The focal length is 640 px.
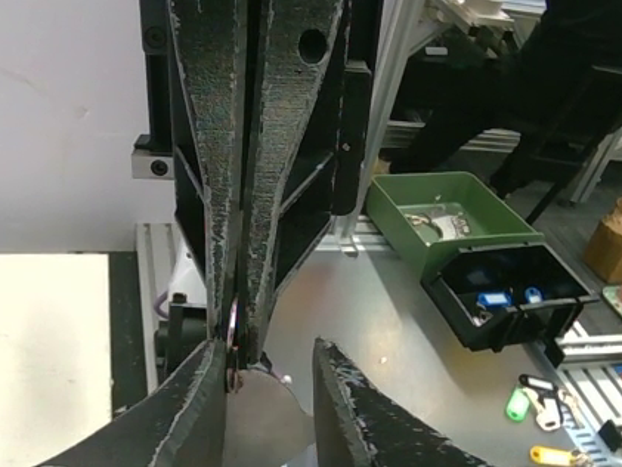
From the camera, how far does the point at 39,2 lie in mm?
675

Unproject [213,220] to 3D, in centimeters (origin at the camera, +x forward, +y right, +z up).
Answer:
(15.5, -2.4, 0.3)

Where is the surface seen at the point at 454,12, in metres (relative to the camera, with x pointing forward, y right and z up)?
(2.066, 0.444, 0.685)

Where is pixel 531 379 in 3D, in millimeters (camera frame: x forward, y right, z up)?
(777, 266, -177)

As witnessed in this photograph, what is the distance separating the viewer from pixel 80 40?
27.92 inches

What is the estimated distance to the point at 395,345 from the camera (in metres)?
0.783

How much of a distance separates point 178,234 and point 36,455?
14.74 inches

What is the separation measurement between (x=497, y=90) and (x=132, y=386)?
1.654m

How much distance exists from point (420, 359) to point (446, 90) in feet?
5.389

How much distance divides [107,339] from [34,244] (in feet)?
0.758

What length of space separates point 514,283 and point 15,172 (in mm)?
677

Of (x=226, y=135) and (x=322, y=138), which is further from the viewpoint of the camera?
(x=322, y=138)

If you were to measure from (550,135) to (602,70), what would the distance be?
0.861ft

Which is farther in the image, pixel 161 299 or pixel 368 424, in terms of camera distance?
pixel 161 299

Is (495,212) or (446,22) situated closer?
(495,212)

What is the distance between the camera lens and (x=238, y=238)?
0.513ft

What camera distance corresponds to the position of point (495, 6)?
6.766 ft

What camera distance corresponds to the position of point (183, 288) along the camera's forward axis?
557 mm

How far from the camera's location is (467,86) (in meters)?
2.143

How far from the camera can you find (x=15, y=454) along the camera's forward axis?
56.1 centimetres

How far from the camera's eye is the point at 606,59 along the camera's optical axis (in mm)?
1695

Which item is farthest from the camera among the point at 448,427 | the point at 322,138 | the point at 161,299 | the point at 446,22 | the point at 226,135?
the point at 446,22

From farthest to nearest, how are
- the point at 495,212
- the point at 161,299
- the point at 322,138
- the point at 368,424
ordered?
the point at 495,212 > the point at 161,299 > the point at 322,138 > the point at 368,424
